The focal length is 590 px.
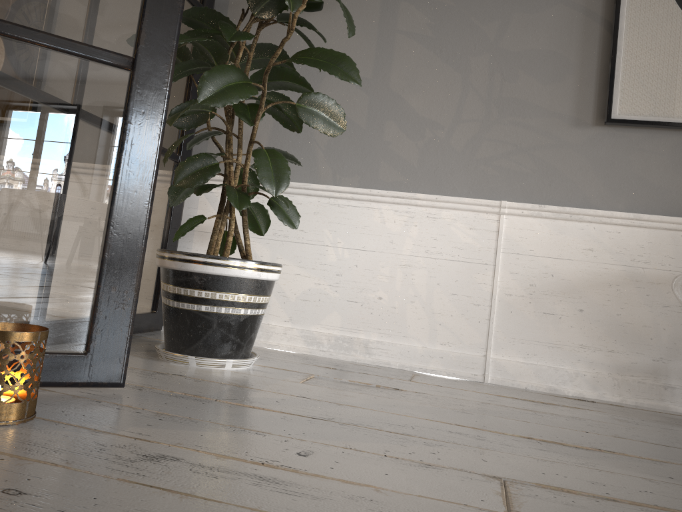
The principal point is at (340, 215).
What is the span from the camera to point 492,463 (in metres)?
1.01

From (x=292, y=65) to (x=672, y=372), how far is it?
1.54 metres

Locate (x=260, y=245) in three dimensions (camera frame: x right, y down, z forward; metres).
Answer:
(-0.29, 0.11, 2.16)

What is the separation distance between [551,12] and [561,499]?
65.8 inches

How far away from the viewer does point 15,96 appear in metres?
1.10

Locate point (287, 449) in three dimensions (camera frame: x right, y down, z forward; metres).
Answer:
(-0.09, 0.37, 0.95)

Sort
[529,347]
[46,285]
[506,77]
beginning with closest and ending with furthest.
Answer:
[46,285] < [529,347] < [506,77]

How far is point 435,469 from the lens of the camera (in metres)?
0.94

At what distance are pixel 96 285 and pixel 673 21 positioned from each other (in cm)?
191

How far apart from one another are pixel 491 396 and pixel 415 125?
0.95 m

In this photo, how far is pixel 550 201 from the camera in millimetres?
1965

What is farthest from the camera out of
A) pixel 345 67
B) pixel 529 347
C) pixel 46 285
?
pixel 529 347

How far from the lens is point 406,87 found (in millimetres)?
2118

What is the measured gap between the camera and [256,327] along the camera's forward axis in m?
1.65

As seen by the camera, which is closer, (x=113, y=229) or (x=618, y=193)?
(x=113, y=229)

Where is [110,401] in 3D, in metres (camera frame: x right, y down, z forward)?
(-0.43, 0.35, 1.11)

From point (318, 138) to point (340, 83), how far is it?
22cm

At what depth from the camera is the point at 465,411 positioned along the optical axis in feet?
4.68

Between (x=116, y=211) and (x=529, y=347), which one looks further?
(x=529, y=347)

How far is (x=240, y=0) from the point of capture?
2.30 m

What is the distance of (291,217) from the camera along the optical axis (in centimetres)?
171

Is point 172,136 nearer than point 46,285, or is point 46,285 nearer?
point 46,285

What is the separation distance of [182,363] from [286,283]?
63 cm
